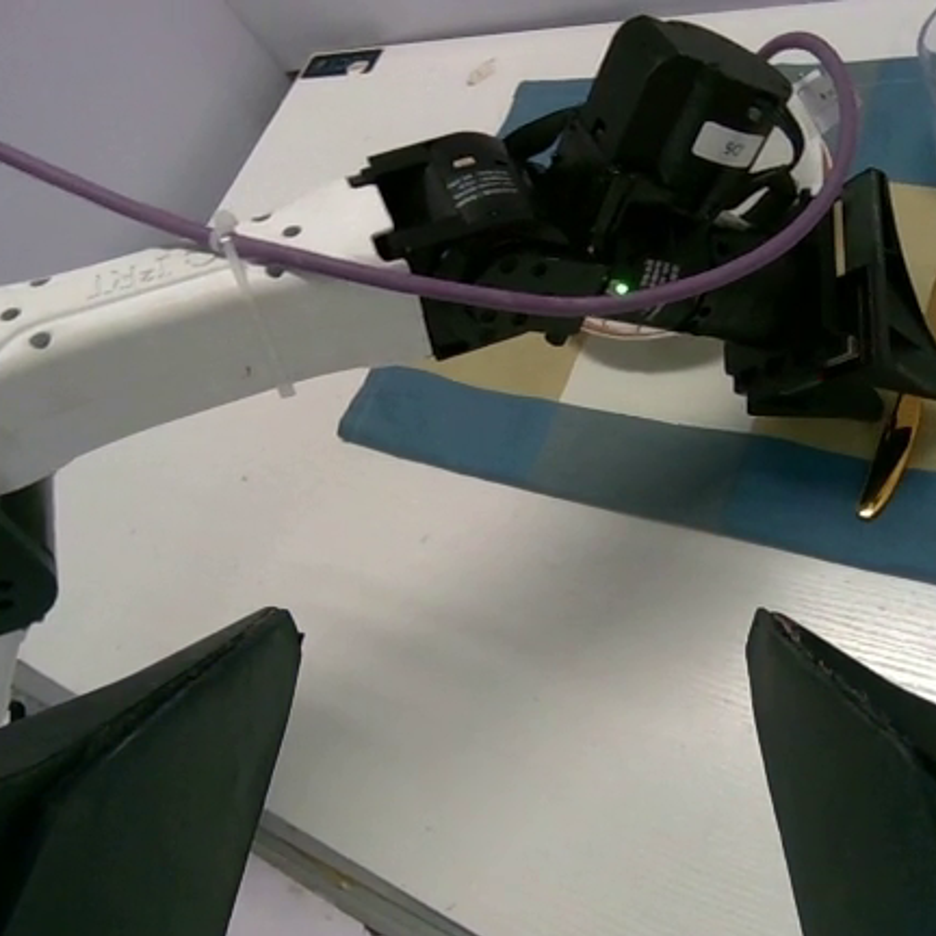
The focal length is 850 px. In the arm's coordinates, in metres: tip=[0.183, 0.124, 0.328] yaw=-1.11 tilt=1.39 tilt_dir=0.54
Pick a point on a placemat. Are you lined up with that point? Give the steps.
Placemat: at (631, 427)
Spot straight below the gripper: (815, 848)
Offset right in the image ≈ -0.081 m
Offset up in the image ≈ 0.259 m
Image right, in the arm's axes = (cos(yaw), sin(yaw)) = (cos(-1.11), sin(-1.11)) = (0.445, -0.896)
Image up, in the arm's axes = (-sin(yaw), cos(yaw)) = (0.896, 0.445)
Move = offset right × image right + offset up × image up = -0.081 × (0.445, -0.896) + 0.259 × (0.896, 0.445) = (0.196, 0.188) m
Goal = tip + move = (0.183, 0.124) + (0.196, 0.188) = (0.379, 0.312) m
Distance to move = √(0.196² + 0.188²) = 0.272 m
Lined up (within 0.02 m)? 0.272 ≥ 0.02, so no
